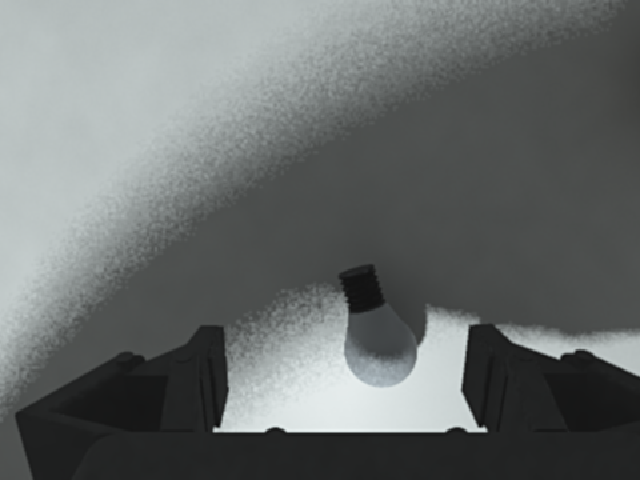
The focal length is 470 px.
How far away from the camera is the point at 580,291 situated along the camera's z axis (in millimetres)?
163

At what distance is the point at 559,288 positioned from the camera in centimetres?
16.5

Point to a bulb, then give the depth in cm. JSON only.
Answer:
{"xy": [375, 332], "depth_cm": 15.8}

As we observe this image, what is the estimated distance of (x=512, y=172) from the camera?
0.163 m

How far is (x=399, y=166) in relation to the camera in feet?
0.562

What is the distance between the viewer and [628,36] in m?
0.151

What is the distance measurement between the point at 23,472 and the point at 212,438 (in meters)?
0.218

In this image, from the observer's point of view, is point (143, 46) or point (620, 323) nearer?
point (620, 323)

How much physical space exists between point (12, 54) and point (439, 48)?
0.599ft

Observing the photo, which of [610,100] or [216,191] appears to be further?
[216,191]

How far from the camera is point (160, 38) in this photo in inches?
7.32

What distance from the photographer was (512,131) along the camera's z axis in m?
0.162

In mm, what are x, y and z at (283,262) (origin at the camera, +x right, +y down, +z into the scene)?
(-15, 9, 186)

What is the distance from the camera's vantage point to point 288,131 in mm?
179

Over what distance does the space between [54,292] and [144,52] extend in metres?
0.117

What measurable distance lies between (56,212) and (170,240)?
5.8 cm

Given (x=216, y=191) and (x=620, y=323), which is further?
(x=216, y=191)

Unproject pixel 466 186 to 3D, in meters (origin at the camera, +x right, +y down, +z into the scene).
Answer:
(0.051, -0.019, 0.167)
